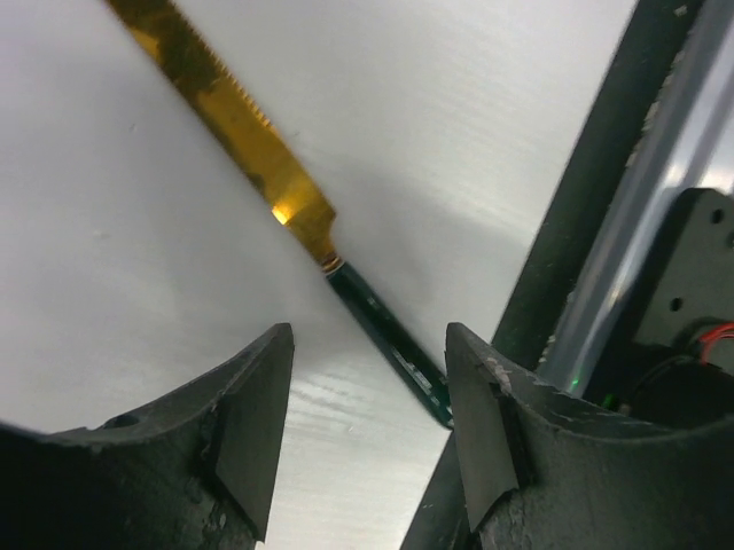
pixel (x=516, y=524) depth value: 0.076 m
pixel (x=318, y=321) distance from lens: 0.151 m
the gold blade @ (x=234, y=119) depth estimate: 0.129 m
distance from the gold blade @ (x=234, y=119) to the dark green handle @ (x=396, y=348): 0.090 m
which farther pixel (x=134, y=345) vs the dark green handle @ (x=396, y=348): the dark green handle @ (x=396, y=348)
